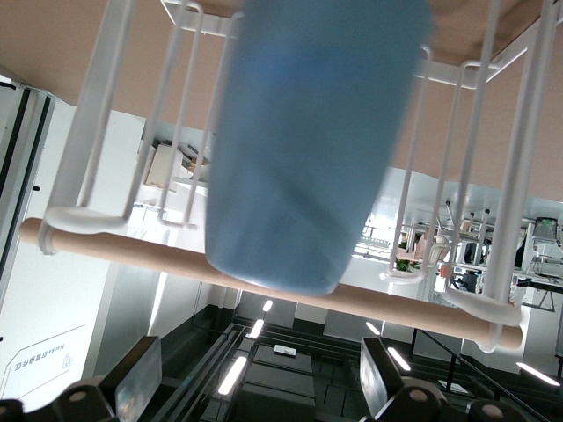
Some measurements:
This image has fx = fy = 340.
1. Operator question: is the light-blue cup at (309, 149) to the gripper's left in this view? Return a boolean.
false
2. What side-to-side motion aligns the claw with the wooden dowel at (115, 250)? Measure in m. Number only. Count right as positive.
-0.071
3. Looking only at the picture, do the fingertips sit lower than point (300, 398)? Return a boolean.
false
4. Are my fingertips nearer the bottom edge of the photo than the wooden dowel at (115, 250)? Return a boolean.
true
